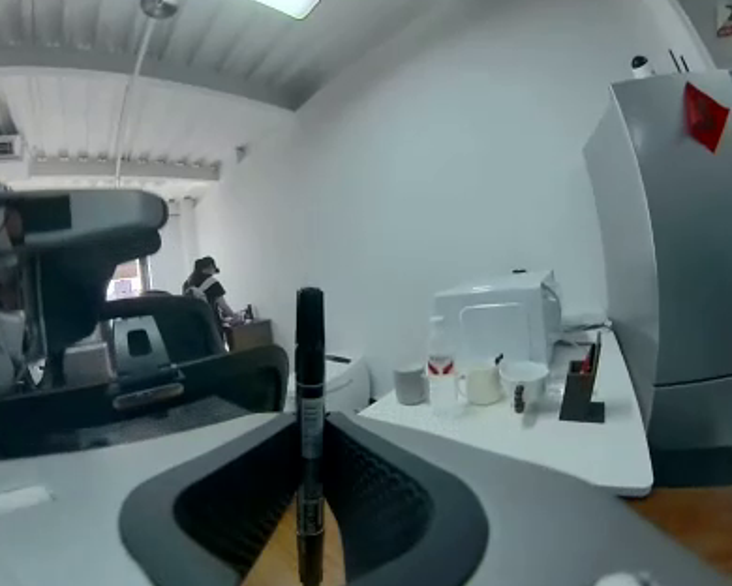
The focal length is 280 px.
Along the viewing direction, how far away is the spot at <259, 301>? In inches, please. 114.6 in
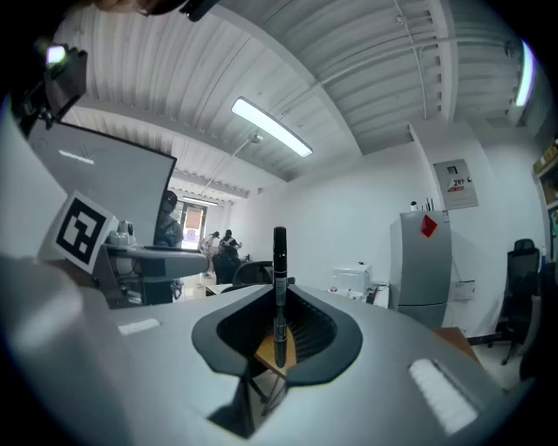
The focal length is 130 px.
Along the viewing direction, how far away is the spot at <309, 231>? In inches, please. 88.6 in
